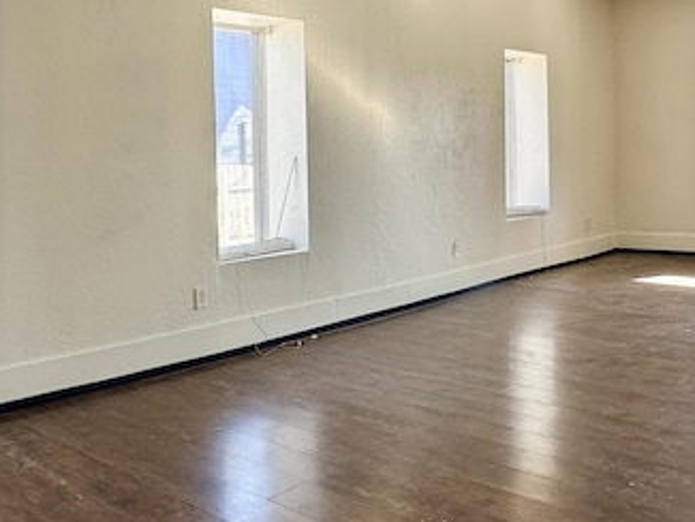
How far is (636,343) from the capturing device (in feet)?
15.5

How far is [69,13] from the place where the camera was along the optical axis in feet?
12.1

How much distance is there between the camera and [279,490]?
9.16 feet

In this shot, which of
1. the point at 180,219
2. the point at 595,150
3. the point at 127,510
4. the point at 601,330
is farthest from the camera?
the point at 595,150

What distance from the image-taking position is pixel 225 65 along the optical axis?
4815 mm

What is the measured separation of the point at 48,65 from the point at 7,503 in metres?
2.03

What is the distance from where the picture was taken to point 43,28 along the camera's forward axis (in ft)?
11.8

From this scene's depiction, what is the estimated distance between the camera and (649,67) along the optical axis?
818 centimetres

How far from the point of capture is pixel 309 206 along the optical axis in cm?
504

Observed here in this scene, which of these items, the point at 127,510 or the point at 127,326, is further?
the point at 127,326

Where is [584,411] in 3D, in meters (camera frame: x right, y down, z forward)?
(1.04, 0.65, 3.57)

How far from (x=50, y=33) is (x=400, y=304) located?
319 centimetres

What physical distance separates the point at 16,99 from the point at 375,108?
264cm

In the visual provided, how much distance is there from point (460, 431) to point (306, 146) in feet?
7.57

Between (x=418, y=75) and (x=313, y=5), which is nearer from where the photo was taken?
(x=313, y=5)

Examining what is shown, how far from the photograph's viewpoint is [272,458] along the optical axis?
307 cm

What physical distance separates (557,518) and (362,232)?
10.2ft

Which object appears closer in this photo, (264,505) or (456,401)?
(264,505)

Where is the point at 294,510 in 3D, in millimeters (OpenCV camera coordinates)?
(-182, 813, 2643)

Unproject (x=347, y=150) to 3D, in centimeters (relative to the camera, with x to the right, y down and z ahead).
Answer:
(-1, -76, 528)

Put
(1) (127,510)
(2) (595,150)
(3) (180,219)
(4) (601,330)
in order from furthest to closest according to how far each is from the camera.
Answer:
(2) (595,150) → (4) (601,330) → (3) (180,219) → (1) (127,510)

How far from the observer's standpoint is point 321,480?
9.44 ft

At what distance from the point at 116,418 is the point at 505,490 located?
5.80 feet
